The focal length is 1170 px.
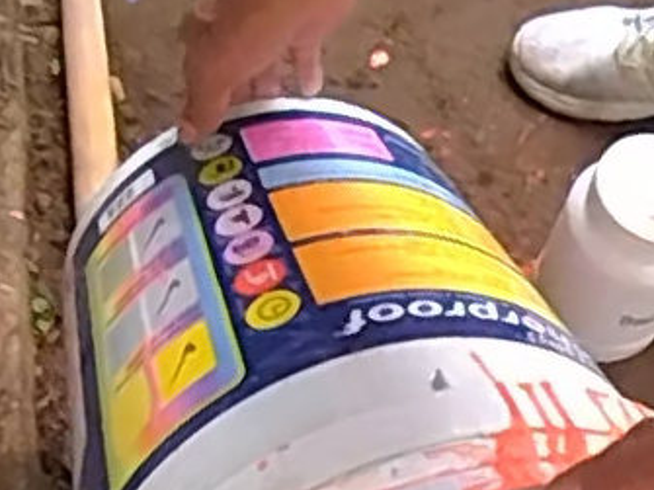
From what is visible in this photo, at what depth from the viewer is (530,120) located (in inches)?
38.23

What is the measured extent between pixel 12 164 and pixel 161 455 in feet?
1.60

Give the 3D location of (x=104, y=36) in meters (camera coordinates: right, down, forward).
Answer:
(-0.192, -0.180, 1.009)

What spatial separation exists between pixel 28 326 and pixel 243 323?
0.39 m

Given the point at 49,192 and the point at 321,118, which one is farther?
the point at 49,192

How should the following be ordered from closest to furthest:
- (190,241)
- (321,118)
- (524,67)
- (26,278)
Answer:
(190,241)
(321,118)
(26,278)
(524,67)

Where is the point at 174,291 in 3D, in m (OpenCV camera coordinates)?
(-0.073, 0.022, 0.563)

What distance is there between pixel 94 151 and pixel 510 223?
0.34 m

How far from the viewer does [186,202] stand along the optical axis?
2.016 feet

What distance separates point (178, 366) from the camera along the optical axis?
523 mm

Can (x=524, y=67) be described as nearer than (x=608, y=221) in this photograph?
No

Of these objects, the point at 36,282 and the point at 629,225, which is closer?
the point at 629,225

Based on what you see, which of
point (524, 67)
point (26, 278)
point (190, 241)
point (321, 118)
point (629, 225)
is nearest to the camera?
point (190, 241)

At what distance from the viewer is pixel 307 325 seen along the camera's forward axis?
19.87 inches

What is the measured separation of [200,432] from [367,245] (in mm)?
125

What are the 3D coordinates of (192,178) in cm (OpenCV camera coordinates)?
(-7.2, -3.6, 63.2)

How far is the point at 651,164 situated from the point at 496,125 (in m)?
0.23

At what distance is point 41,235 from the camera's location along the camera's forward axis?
0.92 meters

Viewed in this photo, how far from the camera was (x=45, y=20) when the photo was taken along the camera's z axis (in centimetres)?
100.3

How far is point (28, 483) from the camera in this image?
2.619 feet

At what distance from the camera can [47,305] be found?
89.9cm

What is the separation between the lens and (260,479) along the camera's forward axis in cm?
43.1

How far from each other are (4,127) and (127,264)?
373 mm
